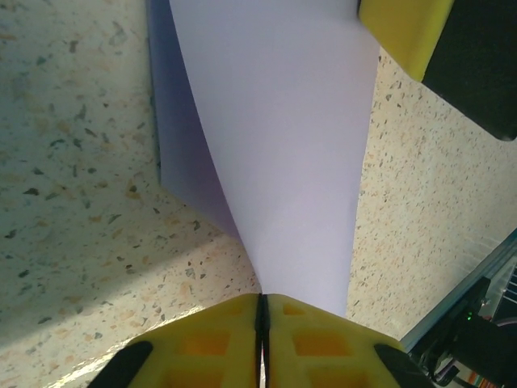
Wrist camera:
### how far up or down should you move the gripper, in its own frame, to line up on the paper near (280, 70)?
Up by 0.062 meters

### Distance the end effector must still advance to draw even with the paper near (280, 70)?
~0.045 meters

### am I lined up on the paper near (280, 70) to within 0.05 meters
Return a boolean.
False

